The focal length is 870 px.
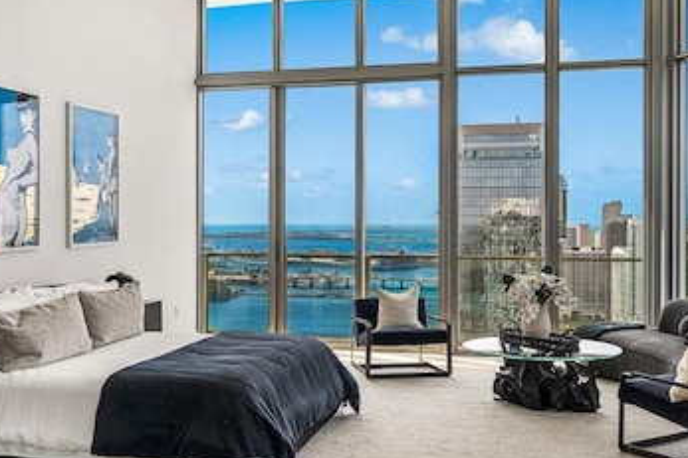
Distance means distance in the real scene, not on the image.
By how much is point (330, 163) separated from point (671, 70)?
10.4 feet

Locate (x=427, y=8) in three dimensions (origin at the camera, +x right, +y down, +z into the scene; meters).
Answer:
(0.78, -2.07, 8.13)

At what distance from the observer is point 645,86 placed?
25.4 ft

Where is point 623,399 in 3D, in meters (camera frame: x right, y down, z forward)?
(1.51, 0.92, 4.76)

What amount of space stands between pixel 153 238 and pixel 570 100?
3964mm

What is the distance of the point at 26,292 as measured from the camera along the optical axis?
17.5ft

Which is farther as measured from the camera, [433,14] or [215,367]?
[433,14]

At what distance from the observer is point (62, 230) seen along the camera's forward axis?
6.22m

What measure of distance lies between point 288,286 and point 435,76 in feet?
8.13

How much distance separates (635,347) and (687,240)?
163 cm

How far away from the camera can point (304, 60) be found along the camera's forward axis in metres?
8.43

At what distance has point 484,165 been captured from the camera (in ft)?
26.3

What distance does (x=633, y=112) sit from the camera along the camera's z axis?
779cm

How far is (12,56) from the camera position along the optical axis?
18.5ft

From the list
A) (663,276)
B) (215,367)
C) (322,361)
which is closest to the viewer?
(215,367)

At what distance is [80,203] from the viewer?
6.43 m

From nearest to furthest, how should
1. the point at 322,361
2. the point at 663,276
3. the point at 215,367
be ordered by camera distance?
the point at 215,367 < the point at 322,361 < the point at 663,276

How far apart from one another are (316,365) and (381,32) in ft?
13.5

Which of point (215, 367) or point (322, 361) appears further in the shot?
point (322, 361)

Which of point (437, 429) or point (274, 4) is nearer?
point (437, 429)

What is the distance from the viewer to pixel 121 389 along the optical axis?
13.5ft

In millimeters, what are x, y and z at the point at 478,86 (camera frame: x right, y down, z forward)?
(1249, -1328, 8057)

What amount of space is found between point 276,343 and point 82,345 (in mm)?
1124
